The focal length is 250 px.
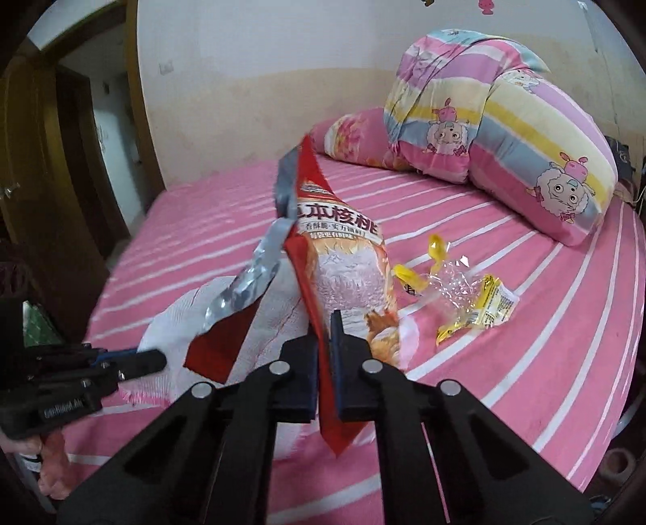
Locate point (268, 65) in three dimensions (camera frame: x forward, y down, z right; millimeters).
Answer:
(1177, -1208, -353)

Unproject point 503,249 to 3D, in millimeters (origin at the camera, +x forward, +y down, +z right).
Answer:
(311, -15, 274)

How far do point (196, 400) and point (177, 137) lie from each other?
5.212 ft

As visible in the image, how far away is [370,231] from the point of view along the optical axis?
0.150m

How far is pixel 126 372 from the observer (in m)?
0.109

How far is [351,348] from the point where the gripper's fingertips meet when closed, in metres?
0.039

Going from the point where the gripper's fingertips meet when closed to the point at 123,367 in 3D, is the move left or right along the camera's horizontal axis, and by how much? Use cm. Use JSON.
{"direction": "left", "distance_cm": 13.1}

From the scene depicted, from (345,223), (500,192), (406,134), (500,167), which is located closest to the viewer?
(345,223)

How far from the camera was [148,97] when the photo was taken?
0.951 meters

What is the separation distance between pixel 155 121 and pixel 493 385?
5.645 ft

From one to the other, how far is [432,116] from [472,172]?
0.157m

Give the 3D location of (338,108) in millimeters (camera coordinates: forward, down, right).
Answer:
(1493, -1045, 94)

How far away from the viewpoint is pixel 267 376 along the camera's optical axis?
7.3 cm

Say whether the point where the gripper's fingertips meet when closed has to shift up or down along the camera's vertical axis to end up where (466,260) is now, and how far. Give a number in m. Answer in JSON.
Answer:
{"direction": "up", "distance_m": 0.035}

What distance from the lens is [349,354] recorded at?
0.291 feet

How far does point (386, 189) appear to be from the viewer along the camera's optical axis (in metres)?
0.563

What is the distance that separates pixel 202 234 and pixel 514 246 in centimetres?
58.8

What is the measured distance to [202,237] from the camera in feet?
1.536

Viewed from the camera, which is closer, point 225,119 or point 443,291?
point 443,291

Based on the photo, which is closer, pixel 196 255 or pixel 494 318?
pixel 494 318

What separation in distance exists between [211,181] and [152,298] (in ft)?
2.613

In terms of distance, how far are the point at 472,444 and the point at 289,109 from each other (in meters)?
1.691

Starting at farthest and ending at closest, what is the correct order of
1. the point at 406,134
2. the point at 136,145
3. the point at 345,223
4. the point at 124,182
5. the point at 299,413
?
the point at 136,145
the point at 124,182
the point at 406,134
the point at 345,223
the point at 299,413

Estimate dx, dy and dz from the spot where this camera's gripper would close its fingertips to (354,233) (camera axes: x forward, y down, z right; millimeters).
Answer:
(14, -52, 16)

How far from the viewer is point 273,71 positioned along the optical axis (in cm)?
121.0

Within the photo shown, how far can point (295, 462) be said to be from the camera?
5.17 inches

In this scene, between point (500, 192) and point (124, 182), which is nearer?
point (500, 192)
